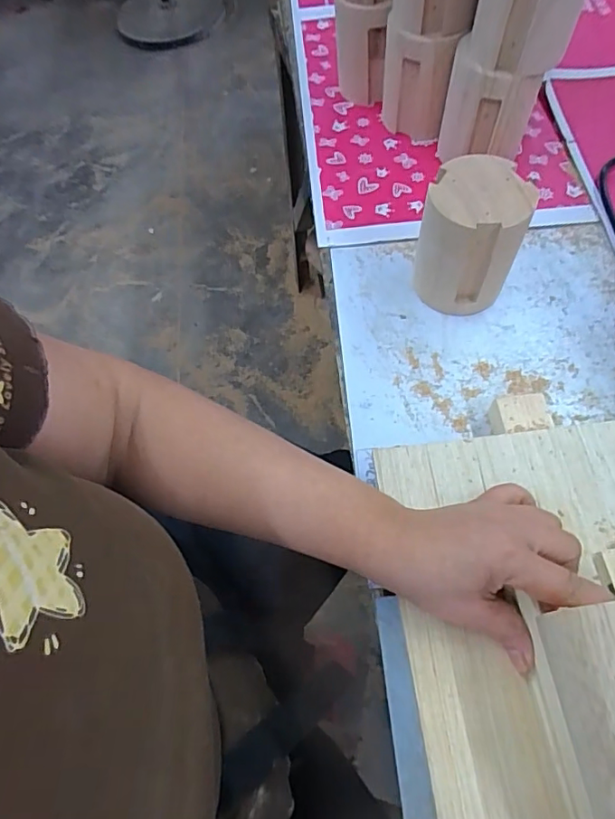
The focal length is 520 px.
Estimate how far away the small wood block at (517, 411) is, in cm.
39.4
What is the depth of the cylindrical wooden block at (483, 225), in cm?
42.5
